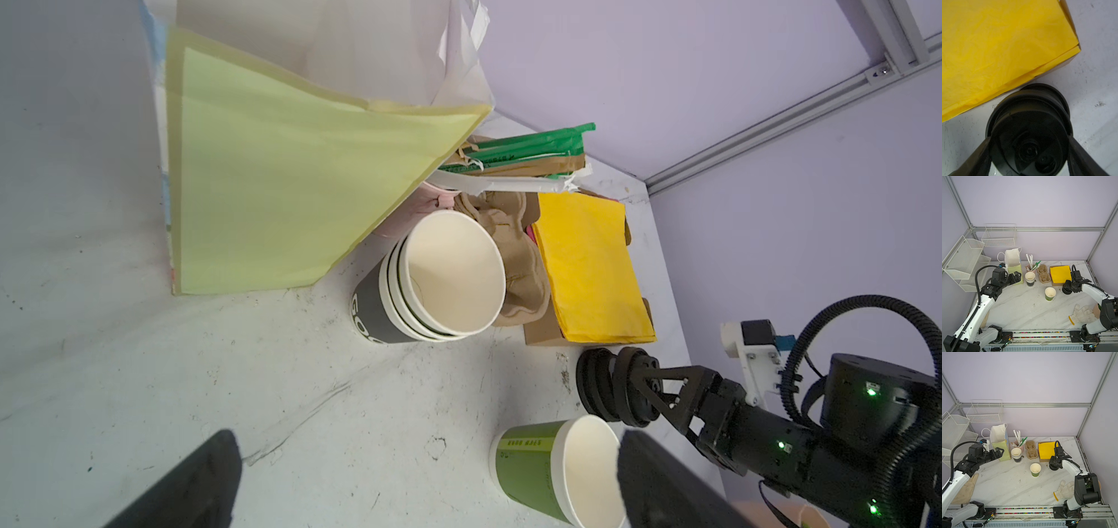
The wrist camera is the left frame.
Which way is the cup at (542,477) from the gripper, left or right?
right
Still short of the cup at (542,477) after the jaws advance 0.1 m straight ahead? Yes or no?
yes
